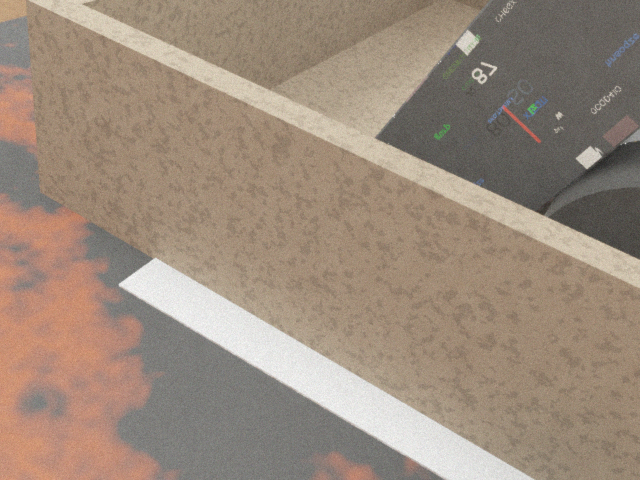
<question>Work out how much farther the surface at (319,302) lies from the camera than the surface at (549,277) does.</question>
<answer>45 millimeters.</answer>
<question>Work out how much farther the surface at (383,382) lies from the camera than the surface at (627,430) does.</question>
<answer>38 millimeters.</answer>
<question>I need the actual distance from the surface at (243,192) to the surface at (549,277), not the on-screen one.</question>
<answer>92 millimeters.</answer>
